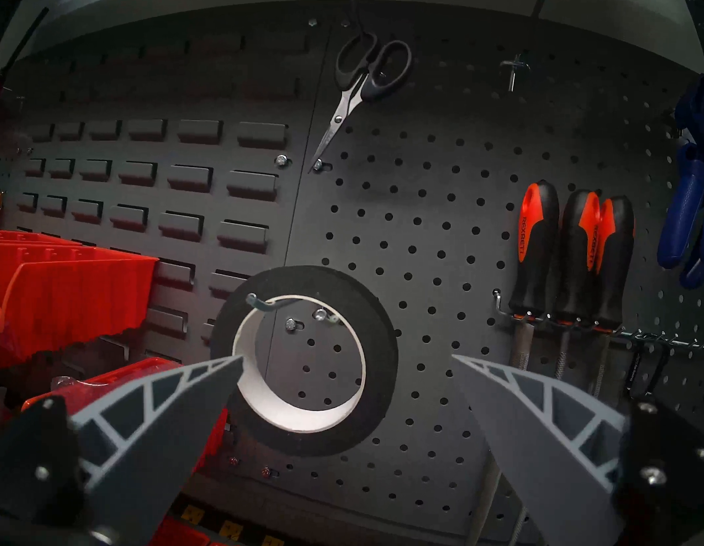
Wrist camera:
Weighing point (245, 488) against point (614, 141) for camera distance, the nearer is point (614, 141).
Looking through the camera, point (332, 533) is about 29.4 cm away.
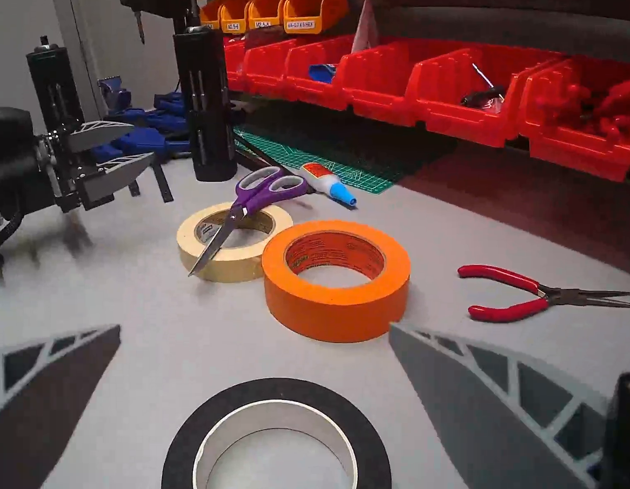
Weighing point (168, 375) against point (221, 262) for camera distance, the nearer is point (168, 375).
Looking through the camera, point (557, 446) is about 6.2 cm away.
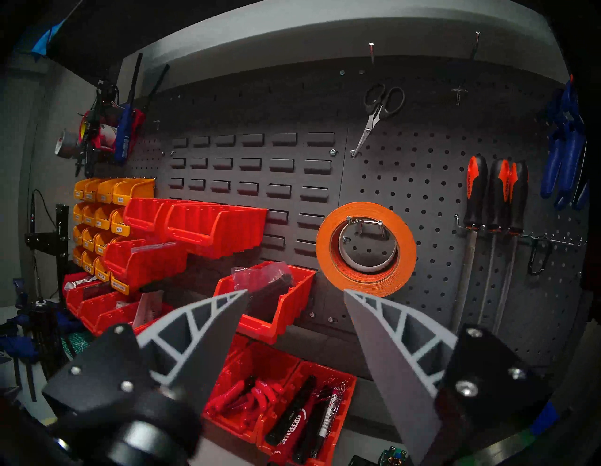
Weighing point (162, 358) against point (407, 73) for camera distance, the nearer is point (162, 358).
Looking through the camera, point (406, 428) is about 6.3 cm away.
